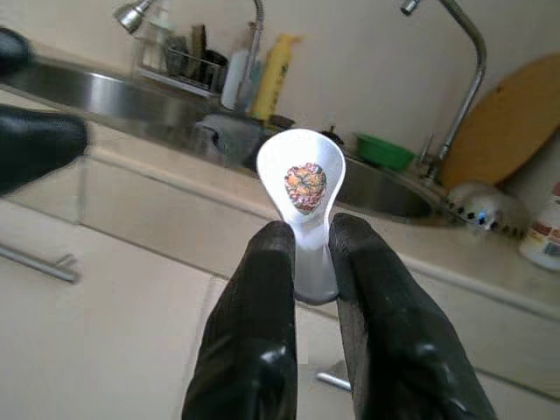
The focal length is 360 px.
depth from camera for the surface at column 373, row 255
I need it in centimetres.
7.2 centimetres

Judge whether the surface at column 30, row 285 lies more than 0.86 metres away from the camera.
no

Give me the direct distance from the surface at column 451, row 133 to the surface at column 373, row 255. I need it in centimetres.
76.5 centimetres

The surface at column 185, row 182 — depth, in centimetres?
30.8 centimetres

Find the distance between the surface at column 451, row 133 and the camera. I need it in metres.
0.737 metres

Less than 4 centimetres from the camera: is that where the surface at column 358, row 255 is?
no

